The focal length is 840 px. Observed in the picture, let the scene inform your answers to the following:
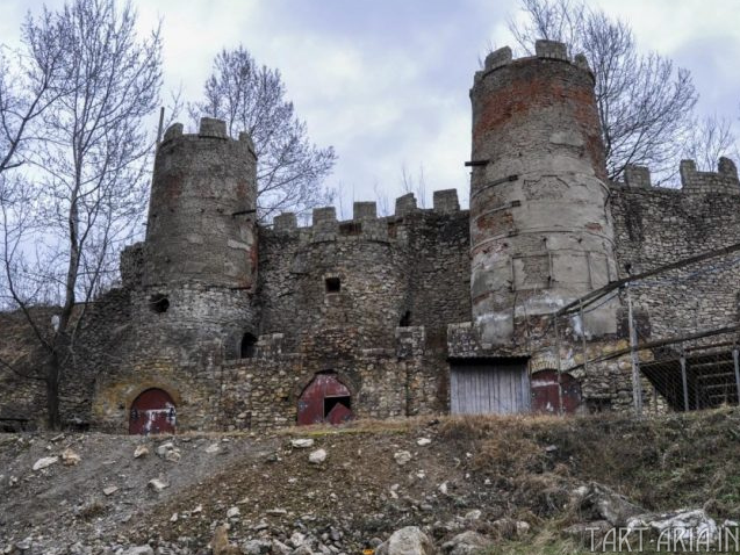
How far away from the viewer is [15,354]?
22.9m

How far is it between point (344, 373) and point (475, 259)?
3946 mm

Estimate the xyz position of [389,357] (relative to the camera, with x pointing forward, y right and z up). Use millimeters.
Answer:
(16878, 397, -1606)

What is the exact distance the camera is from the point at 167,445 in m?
11.9

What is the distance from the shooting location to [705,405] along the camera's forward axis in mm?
13483

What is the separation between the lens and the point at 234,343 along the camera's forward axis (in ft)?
65.8

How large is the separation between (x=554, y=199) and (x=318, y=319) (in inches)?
256

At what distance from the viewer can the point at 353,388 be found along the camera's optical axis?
16813 millimetres

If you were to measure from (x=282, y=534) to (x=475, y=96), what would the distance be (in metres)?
13.0

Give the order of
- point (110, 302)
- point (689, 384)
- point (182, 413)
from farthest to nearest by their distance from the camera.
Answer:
1. point (110, 302)
2. point (182, 413)
3. point (689, 384)

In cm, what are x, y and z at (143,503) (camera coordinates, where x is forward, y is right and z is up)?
(1045, -285, -284)

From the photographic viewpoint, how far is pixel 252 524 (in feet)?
31.1

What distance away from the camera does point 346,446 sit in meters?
11.3

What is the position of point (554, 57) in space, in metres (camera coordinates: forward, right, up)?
(19.05, 4.18, 4.99)

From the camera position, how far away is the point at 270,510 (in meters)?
9.75

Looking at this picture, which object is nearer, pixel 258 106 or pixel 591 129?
pixel 591 129

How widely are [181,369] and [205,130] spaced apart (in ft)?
21.3

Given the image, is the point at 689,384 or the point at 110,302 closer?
the point at 689,384

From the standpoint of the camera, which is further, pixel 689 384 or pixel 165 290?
pixel 165 290

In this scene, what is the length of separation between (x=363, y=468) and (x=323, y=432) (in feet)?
4.91

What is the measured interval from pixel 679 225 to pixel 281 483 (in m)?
15.5

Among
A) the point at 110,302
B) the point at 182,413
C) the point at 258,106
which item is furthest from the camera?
the point at 258,106

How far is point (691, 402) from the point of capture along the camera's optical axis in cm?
1390
